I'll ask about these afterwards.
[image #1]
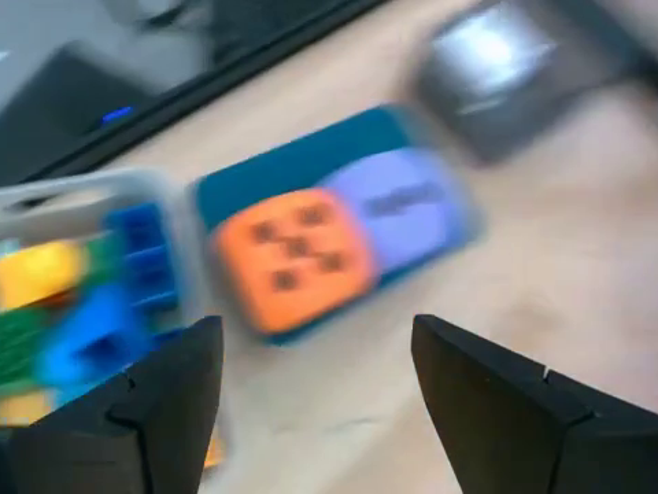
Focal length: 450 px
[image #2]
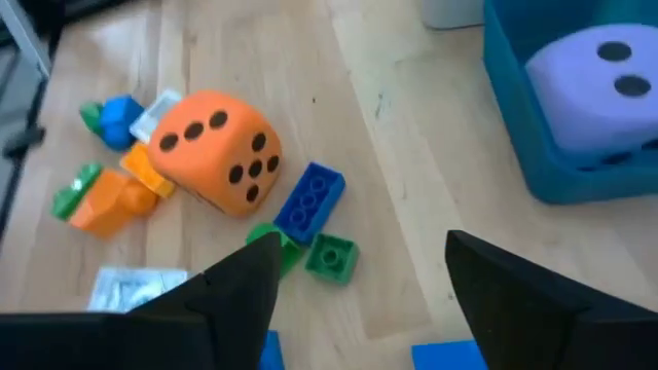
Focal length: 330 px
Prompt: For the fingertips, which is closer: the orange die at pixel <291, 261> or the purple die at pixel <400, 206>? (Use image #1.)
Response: The orange die

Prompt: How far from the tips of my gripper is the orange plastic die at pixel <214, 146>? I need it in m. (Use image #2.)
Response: 0.173 m

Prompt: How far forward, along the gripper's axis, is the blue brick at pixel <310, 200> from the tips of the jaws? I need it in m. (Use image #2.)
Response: 0.158 m

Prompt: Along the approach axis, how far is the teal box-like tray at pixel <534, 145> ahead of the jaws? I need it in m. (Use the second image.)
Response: 0.120 m

